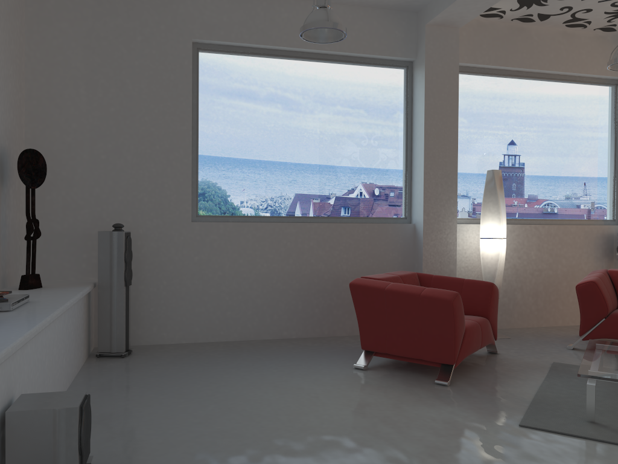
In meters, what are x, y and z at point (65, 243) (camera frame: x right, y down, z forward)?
(-2.28, 0.11, 5.02)

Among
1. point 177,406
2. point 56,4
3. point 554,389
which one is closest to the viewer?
point 177,406

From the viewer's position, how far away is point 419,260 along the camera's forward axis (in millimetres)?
5777

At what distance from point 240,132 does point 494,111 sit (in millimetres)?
2984

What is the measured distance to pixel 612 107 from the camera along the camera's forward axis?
664 cm

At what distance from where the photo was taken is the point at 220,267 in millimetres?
5372

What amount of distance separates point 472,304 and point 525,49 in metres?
3.25

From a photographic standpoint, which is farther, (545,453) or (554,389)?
(554,389)

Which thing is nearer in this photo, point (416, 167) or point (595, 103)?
point (416, 167)

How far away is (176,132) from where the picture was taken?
5.25 meters

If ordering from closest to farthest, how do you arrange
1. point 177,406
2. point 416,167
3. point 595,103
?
1. point 177,406
2. point 416,167
3. point 595,103

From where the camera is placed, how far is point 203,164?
5.44m

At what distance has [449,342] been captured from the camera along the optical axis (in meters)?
4.06

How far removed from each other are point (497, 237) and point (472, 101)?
5.44 ft

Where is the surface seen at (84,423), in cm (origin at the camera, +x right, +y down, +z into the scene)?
(-102, 87, 243)

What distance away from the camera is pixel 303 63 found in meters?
5.68

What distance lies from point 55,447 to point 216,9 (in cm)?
434

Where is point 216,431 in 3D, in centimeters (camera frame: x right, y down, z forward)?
(-53, 114, 308)

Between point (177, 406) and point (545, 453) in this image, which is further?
point (177, 406)

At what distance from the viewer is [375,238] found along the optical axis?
5772mm

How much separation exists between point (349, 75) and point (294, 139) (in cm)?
93

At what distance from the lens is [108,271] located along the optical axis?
471 cm

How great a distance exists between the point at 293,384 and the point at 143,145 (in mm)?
2737
